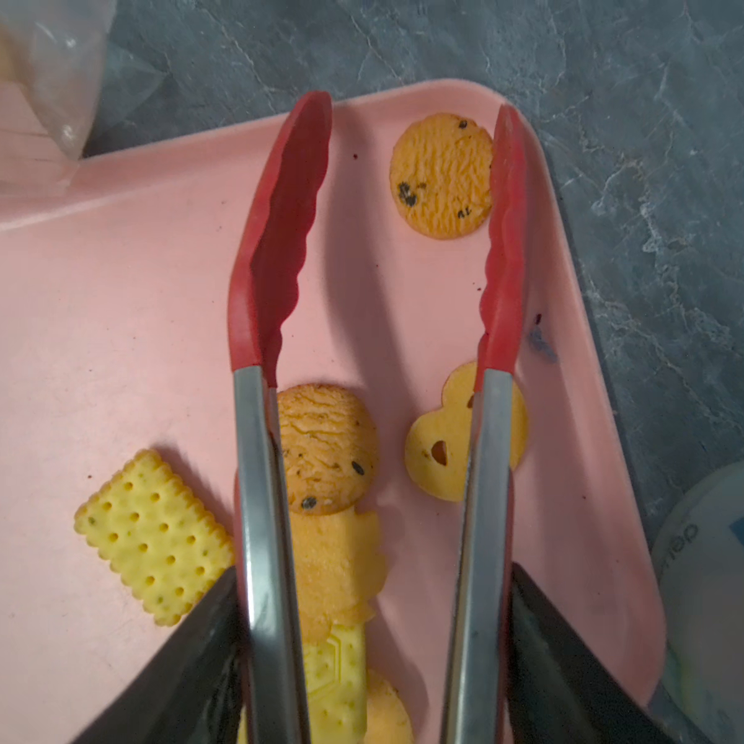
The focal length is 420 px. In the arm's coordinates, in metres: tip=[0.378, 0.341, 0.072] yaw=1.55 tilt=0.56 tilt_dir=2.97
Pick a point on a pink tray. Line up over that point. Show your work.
Pink tray: at (19, 327)
Spot straight below the gripper: (365, 539)
Offset right in the image ≈ -0.120 m
Offset up in the image ≈ 0.065 m
Image right, in the arm's axes = (cos(yaw), sin(yaw)) = (cos(1.55), sin(1.55)) = (0.021, 1.000)
Image up, in the arm's axes = (-sin(yaw), cos(yaw)) = (-1.000, 0.021)
Move = offset right × image right + offset up × image up = -0.120 × (0.021, 1.000) + 0.065 × (-1.000, 0.021) = (-0.068, -0.119) m
Target = tip + move = (0.378, 0.341) + (-0.068, -0.119) = (0.310, 0.222) m
Distance to move = √((-0.068)² + (-0.119)²) = 0.137 m
Already lined up (within 0.02 m)? 0.137 ≥ 0.02, so no
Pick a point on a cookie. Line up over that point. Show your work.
Cookie: at (441, 163)
Spot straight below the gripper: (365, 539)
Offset right in the image ≈ 0.026 m
Offset up in the image ≈ 0.123 m
Image right, in the arm's axes = (cos(yaw), sin(yaw)) = (cos(1.55), sin(1.55)) = (0.021, 1.000)
Image up, in the arm's axes = (-sin(yaw), cos(yaw)) = (-1.000, 0.021)
Move = offset right × image right + offset up × image up = 0.026 × (0.021, 1.000) + 0.123 × (-1.000, 0.021) = (-0.122, 0.029) m
Target = tip + move = (0.378, 0.341) + (-0.122, 0.029) = (0.256, 0.370) m
Distance to move = √((-0.122)² + 0.029²) = 0.125 m
Already lined up (within 0.02 m)? 0.125 ≥ 0.02, so no
